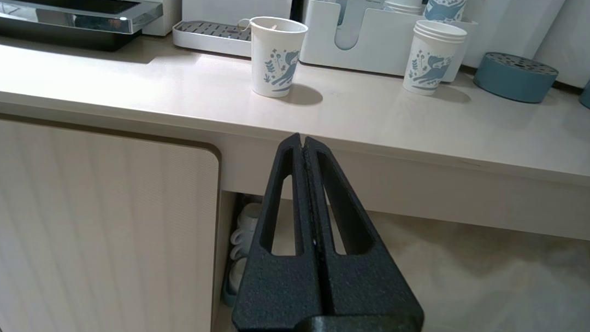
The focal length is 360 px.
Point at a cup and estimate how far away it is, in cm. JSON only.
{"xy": [437, 37], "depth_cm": 51.6}
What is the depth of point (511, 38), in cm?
65.8
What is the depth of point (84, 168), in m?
0.447
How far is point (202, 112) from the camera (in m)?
0.417
